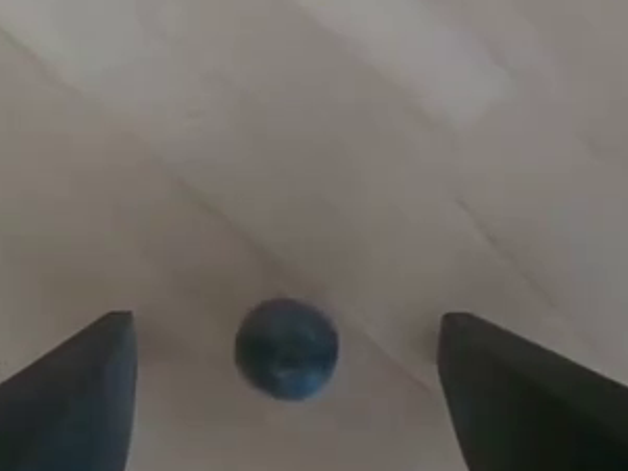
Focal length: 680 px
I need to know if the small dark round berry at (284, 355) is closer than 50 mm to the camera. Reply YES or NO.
NO
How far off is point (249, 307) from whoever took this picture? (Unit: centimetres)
11.0 cm
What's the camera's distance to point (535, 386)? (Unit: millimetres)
82 mm
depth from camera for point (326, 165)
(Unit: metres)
0.109 m
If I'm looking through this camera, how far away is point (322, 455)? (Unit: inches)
4.5 in
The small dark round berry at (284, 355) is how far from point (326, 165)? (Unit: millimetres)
31 mm
